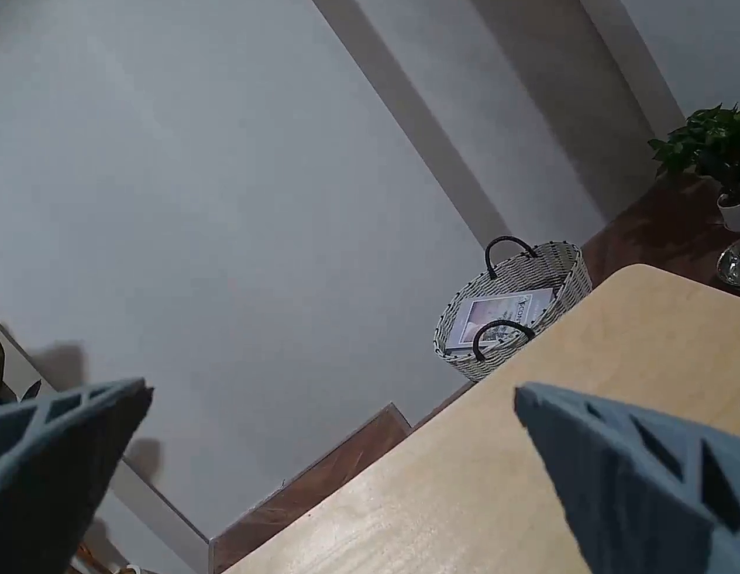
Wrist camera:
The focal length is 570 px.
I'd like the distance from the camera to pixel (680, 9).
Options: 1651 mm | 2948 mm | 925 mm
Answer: 1651 mm
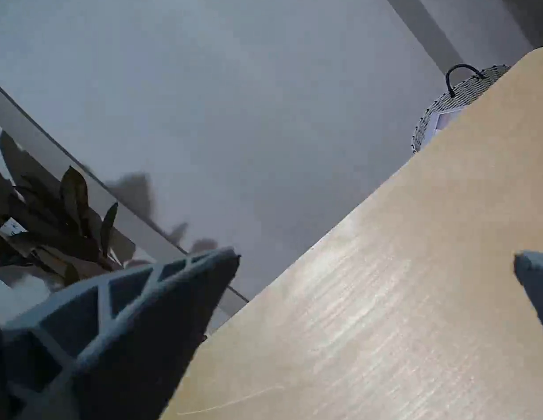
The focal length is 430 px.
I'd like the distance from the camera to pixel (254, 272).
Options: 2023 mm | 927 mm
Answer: 2023 mm
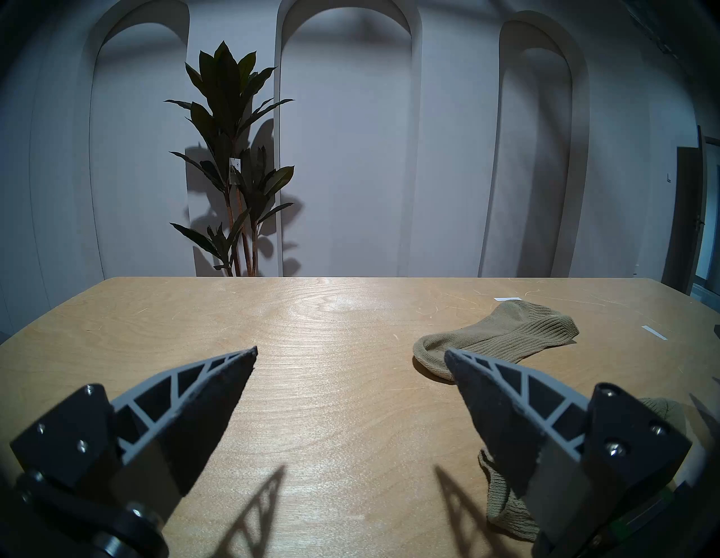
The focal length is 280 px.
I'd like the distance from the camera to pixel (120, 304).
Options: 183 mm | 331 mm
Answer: 331 mm
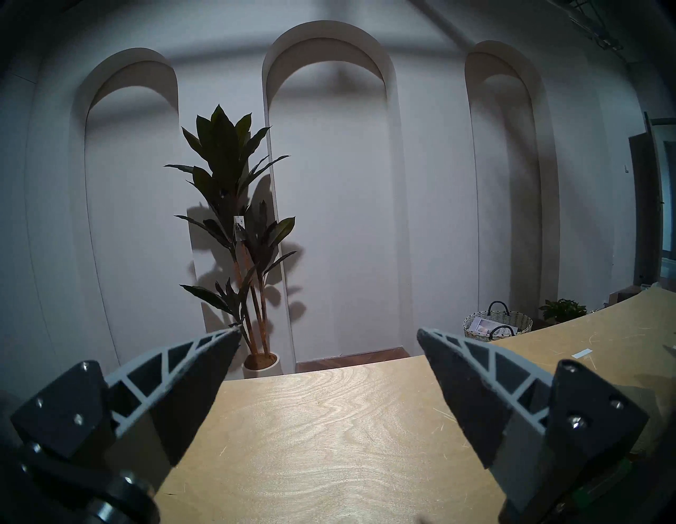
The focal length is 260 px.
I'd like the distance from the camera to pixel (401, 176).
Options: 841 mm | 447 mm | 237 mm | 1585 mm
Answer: 1585 mm
